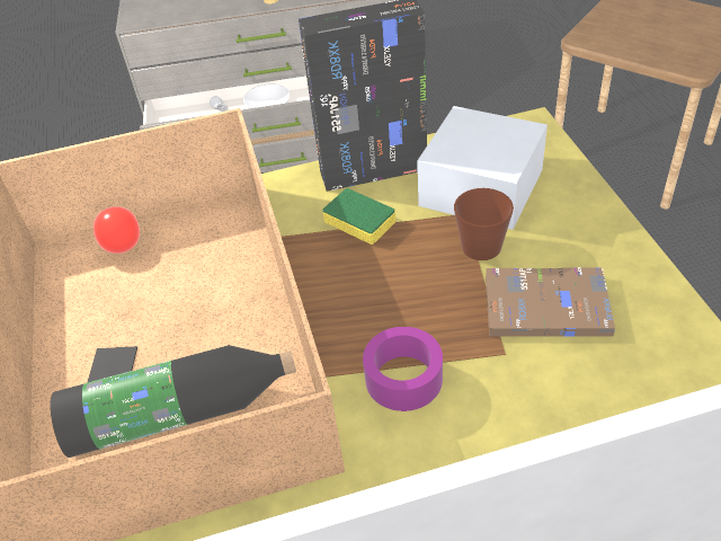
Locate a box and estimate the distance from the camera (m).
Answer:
(366, 90), 1.246 m

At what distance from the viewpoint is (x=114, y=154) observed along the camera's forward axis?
1.260 metres

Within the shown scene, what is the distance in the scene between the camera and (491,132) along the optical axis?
1292mm

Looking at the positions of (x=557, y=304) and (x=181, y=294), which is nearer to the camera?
(x=557, y=304)

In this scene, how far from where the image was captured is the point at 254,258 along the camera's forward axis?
49.69 inches

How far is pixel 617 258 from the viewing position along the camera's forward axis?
1.204m

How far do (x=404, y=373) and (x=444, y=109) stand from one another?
1951 mm

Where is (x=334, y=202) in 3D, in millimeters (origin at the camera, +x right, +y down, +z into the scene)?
(-44, -114, 1301)

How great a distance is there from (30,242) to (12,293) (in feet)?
0.635

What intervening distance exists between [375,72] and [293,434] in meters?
0.611

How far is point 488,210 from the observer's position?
4.043 feet

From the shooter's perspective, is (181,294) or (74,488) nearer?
(74,488)

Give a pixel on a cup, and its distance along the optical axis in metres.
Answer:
(482, 213), 1.239 metres

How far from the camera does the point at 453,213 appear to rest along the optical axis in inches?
51.19

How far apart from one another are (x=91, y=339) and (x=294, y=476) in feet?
1.358

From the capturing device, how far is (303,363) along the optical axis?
43.49 inches

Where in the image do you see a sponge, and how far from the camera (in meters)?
[359,215], 1.272 meters

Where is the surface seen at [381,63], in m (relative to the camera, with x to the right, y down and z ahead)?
(0.033, -0.325, 1.218)

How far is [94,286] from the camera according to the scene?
4.085ft

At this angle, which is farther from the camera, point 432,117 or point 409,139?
point 432,117
